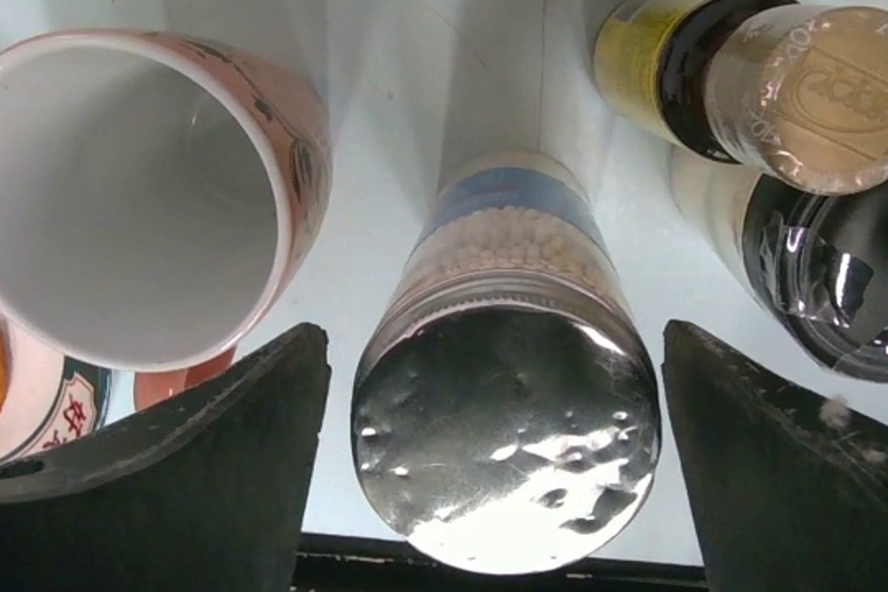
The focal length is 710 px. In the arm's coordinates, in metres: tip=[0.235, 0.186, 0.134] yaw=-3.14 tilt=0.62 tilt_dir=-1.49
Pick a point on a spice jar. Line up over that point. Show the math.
Spice jar: at (504, 398)
Spot straight below the gripper: (495, 339)
Offset right in the image ≈ 0.003 m
Offset up in the image ≈ 0.000 m
Image right, in the arm's axes = (cos(yaw), sin(yaw)) = (cos(-3.14), sin(-3.14)) = (-1.000, -0.002)
Image up, in the arm's axes = (-sin(yaw), cos(yaw)) = (0.002, -1.000)
Move = offset right × image right + offset up × image up = 0.003 × (-1.000, -0.002) + 0.000 × (0.002, -1.000) = (-0.003, 0.000) m
Goal = tip + move = (0.235, 0.186) + (-0.003, 0.000) = (0.232, 0.186) m
Distance to move = √((-0.003)² + 0.000²) = 0.003 m
Already lined up (within 0.02 m)? 0.003 < 0.02, so yes
